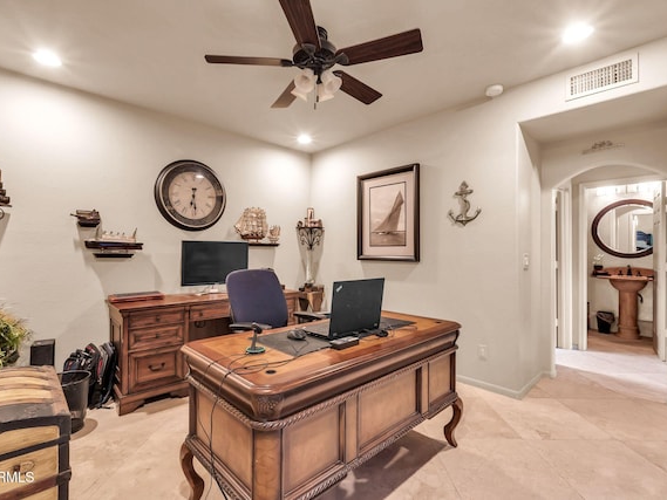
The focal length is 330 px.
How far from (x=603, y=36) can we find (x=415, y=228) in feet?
6.80

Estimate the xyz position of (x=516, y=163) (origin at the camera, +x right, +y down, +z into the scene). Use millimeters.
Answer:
(1645, -783, 3030)

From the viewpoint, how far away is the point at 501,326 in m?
3.13

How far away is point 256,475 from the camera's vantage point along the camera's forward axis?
120 cm

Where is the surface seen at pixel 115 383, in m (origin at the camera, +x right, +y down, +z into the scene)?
(-1.91, 1.17, 2.84)

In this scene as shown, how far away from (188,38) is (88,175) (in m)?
1.66

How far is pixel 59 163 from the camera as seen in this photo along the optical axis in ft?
9.43

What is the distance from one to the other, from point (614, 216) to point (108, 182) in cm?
701

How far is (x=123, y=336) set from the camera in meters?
2.67

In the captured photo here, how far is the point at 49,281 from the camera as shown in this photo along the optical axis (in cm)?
281

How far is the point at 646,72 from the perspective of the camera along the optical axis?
242 cm

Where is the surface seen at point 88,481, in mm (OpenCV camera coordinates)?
(-1411, 1334, 1860)

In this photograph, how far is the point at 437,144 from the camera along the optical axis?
355 cm

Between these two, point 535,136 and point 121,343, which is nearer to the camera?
point 121,343

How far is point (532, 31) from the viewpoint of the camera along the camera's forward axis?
2.28m

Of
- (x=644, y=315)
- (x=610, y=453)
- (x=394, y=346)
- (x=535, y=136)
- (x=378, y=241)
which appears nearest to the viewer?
(x=394, y=346)

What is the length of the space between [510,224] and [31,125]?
4280 millimetres

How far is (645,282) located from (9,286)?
7328 millimetres

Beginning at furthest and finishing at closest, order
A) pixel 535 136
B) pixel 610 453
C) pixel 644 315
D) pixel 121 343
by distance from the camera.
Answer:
pixel 644 315 → pixel 535 136 → pixel 121 343 → pixel 610 453

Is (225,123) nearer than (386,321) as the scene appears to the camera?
No

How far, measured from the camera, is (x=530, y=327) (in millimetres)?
3337

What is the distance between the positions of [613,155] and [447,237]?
162 cm

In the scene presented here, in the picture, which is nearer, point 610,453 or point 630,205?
point 610,453
